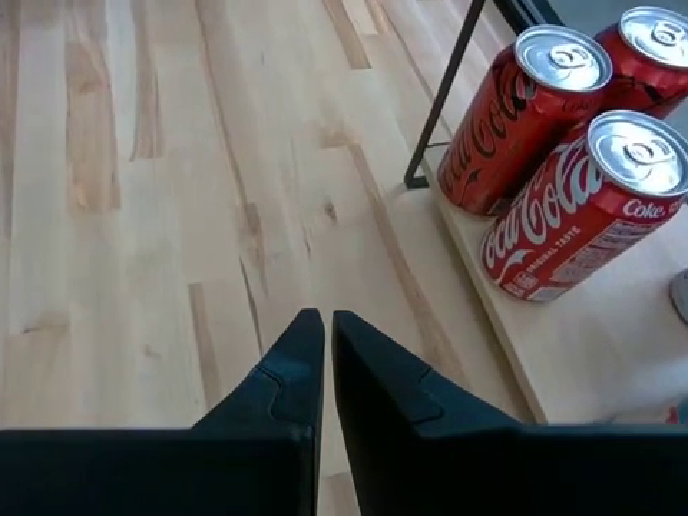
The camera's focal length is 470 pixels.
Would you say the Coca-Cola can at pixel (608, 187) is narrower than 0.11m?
yes
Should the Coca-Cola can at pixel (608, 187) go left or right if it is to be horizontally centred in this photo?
left
